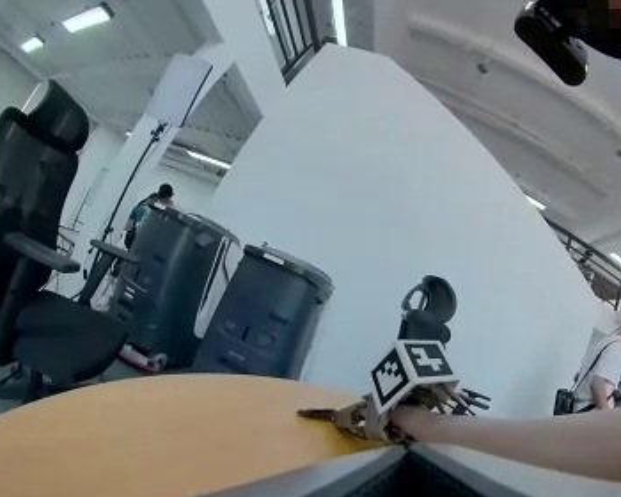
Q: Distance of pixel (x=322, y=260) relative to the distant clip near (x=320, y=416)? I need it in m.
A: Roughly 2.05 metres.
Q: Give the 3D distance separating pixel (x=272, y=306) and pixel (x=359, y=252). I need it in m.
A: Roughly 1.02 metres.
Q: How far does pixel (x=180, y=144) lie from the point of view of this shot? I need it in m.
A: Roughly 5.52 metres.
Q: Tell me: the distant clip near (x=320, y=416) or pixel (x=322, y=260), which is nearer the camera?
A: The distant clip near (x=320, y=416).
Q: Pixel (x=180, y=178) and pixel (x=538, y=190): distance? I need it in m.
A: Roughly 9.07 metres.
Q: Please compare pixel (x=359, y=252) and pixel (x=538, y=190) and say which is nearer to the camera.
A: Pixel (x=359, y=252).
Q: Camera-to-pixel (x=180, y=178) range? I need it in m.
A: Roughly 5.90 metres.
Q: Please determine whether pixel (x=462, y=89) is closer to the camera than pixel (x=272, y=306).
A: No.
